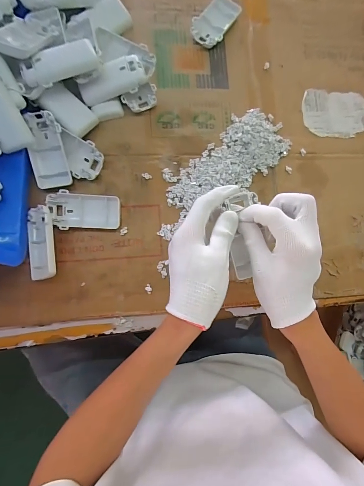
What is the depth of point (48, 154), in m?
0.372
